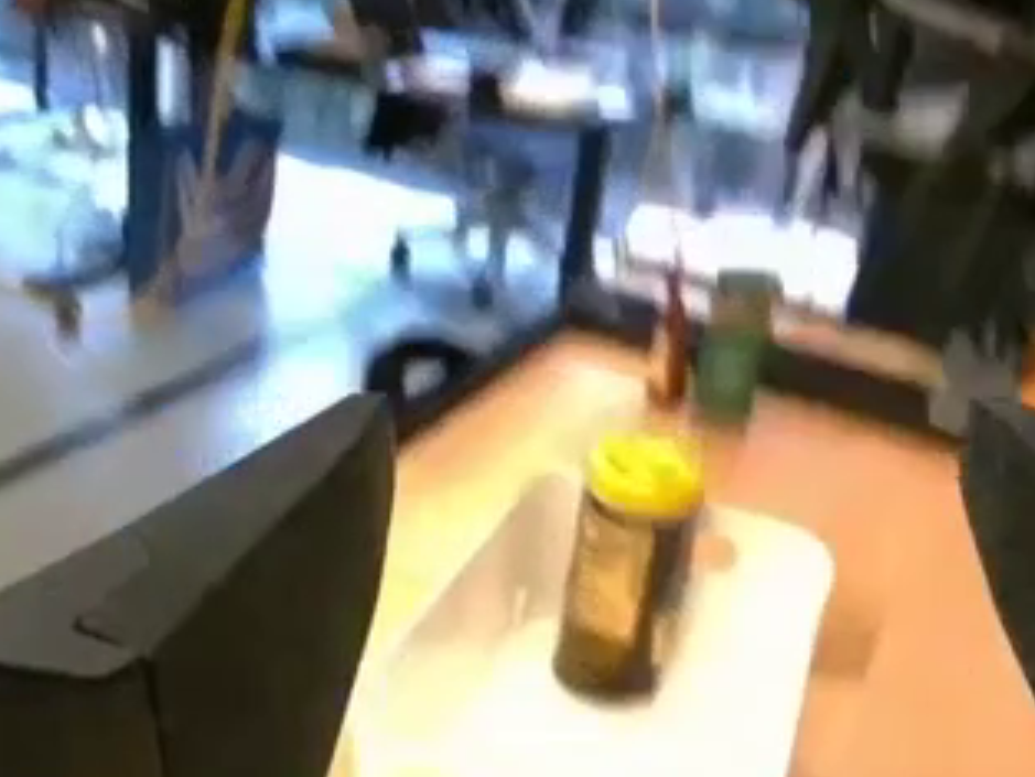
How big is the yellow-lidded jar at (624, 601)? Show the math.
True span ≈ 11.2 cm
Endpoints: (609, 694), (653, 434)
Span in pixels = √((653 - 609)² + (694 - 434)²) = 264 px
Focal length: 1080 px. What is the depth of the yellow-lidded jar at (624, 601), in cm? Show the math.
Distance from the camera = focal length × true span / span in pixels = 1080 × 11.2 / 264 = 45.8 cm
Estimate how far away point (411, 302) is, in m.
3.236
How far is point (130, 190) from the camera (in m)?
3.017
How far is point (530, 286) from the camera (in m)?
3.455
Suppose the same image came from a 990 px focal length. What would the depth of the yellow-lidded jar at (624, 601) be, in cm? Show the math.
Distance from the camera = focal length × true span / span in pixels = 990 × 11.2 / 264 = 42.0 cm
